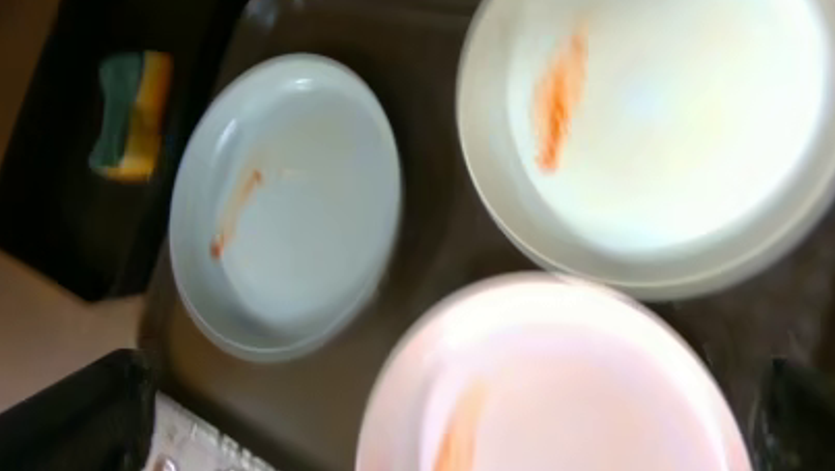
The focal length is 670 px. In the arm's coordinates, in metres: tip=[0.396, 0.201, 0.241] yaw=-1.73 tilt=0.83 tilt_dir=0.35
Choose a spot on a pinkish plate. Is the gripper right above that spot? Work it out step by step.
Pinkish plate: at (550, 403)
Spot straight below the gripper: (706, 347)
Gap right in the picture ≈ -0.075 m
Gap up in the picture ≈ -0.028 m
Picture right, in the arm's axes = (cos(yaw), sin(yaw)) = (cos(-1.73), sin(-1.73)) = (-0.159, -0.987)
Picture up, in the arm's axes = (-sin(yaw), cos(yaw)) = (0.987, -0.159)
Move = gap right × picture right + gap up × picture up = -0.075 × (-0.159, -0.987) + (-0.028) × (0.987, -0.159) = (-0.016, 0.078) m
Target = tip + move = (0.396, 0.201) + (-0.016, 0.078) = (0.380, 0.279) m
Length of the move = √((-0.016)² + 0.078²) = 0.080 m
Lined up (within 0.02 m)? 0.080 ≥ 0.02, so no
